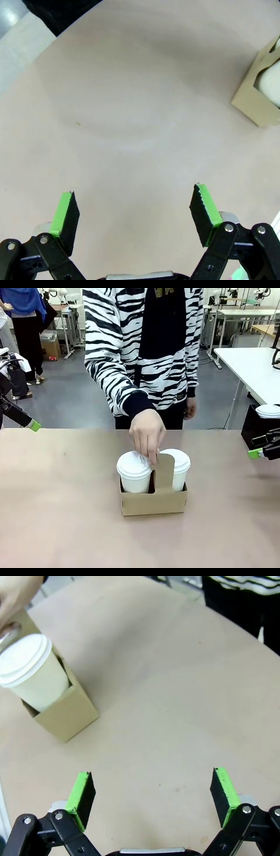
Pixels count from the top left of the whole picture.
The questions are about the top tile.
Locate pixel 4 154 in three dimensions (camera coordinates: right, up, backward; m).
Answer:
(-0.267, -0.028, -0.357)

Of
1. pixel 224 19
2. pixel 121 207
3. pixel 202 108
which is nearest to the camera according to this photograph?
pixel 121 207

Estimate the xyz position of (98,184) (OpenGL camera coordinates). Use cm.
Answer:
(-7.2, -7.8, -36.0)

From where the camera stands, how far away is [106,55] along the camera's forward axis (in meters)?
0.395

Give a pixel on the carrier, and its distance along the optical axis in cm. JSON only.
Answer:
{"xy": [260, 95], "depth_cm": 30.9}

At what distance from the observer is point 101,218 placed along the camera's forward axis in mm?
351

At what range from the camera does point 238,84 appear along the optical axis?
0.402m

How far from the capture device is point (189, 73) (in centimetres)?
39.8

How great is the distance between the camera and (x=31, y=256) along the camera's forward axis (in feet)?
0.256

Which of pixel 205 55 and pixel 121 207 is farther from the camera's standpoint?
pixel 205 55

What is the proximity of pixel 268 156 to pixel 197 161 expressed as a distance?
0.163 metres

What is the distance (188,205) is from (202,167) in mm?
72

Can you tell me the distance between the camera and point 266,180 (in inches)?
14.85

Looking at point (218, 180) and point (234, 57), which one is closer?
point (218, 180)

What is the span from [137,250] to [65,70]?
1.216ft

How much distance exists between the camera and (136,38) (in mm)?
405

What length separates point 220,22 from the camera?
42.4 centimetres

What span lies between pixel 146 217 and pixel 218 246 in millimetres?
289
